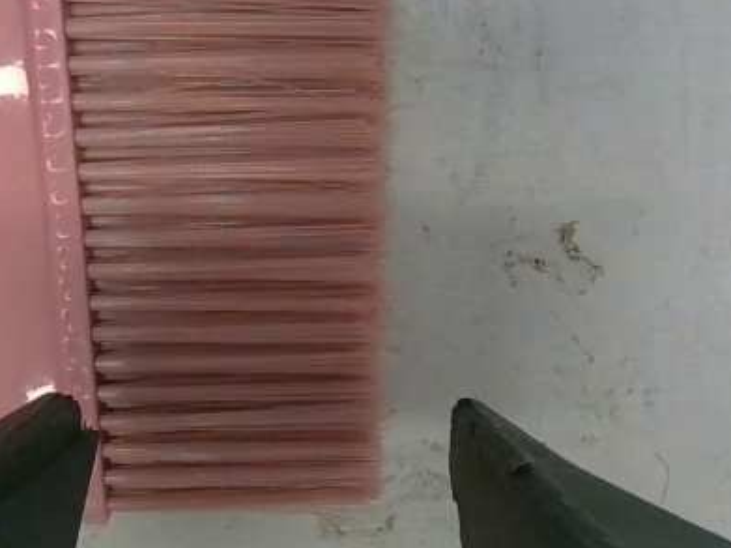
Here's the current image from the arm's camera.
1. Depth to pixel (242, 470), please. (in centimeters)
The depth is 17.9 centimeters.
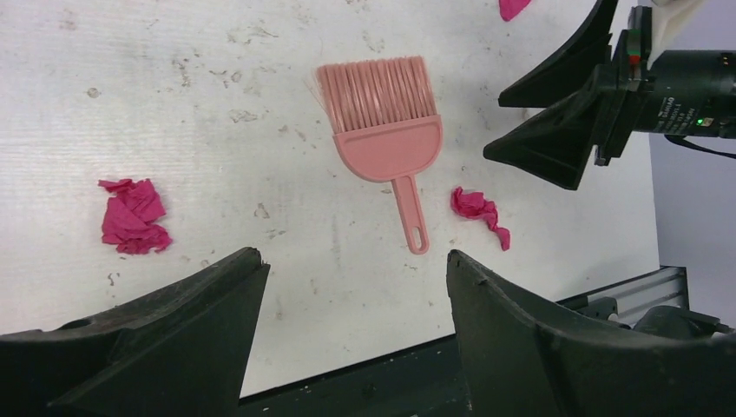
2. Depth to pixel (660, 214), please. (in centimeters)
The depth is 64.5 centimeters.
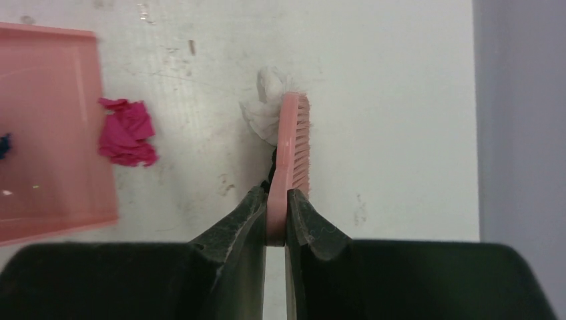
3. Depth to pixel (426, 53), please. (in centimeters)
The depth is 34.0 centimeters.
